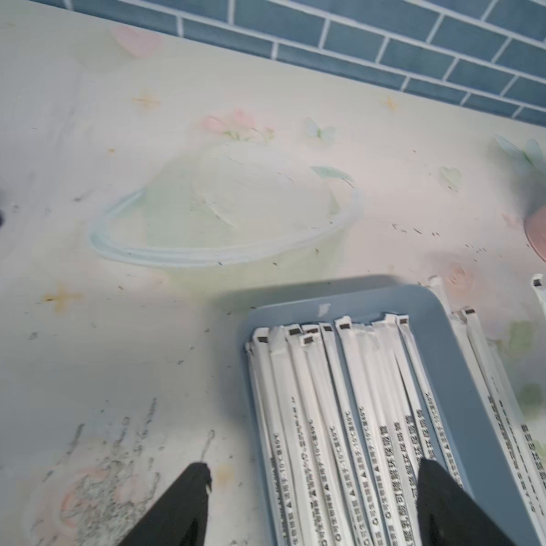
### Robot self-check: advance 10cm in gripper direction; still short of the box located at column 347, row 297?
yes

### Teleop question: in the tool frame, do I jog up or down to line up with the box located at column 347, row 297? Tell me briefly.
Go down.

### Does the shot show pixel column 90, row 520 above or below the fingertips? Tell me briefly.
In the shot, pixel column 90, row 520 is below the fingertips.

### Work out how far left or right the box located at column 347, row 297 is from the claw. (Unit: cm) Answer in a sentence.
The arm's lateral step to align the jaws with the box located at column 347, row 297 is 3.0cm right.

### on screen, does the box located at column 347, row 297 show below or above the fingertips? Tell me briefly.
In the photo, the box located at column 347, row 297 is above the fingertips.

